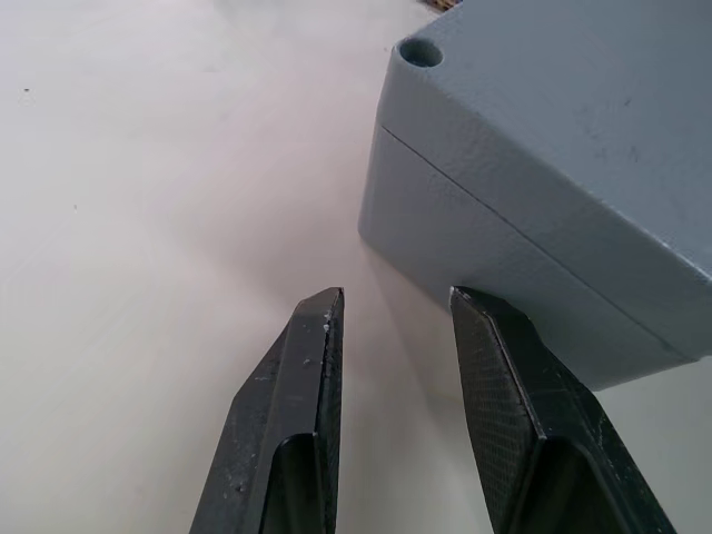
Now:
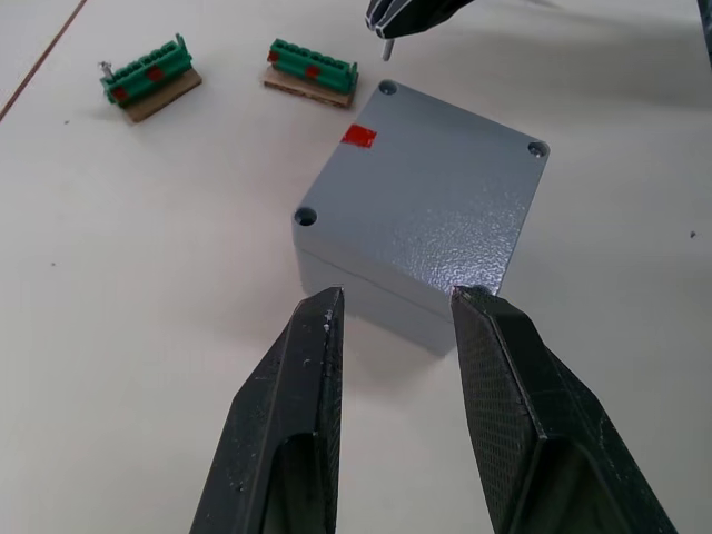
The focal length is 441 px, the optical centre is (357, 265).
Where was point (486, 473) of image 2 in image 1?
on the gripper
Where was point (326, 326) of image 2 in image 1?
on the gripper
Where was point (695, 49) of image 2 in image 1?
out of view
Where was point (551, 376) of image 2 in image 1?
on the gripper
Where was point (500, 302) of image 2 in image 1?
on the gripper
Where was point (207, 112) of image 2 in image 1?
out of view
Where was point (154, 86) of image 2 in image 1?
out of view
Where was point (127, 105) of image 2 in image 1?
out of view
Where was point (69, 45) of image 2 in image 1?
out of view
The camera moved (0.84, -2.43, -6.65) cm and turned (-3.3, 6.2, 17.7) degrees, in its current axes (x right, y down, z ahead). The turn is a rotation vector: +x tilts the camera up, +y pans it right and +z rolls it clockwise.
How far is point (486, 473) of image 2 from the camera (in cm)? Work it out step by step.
Match in image 1: it moves with the camera, so can't triangulate
Estimated depth ≈ 7.4 cm
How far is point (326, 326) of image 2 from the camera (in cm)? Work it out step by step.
Match in image 1: it moves with the camera, so can't triangulate
Estimated depth ≈ 7.5 cm
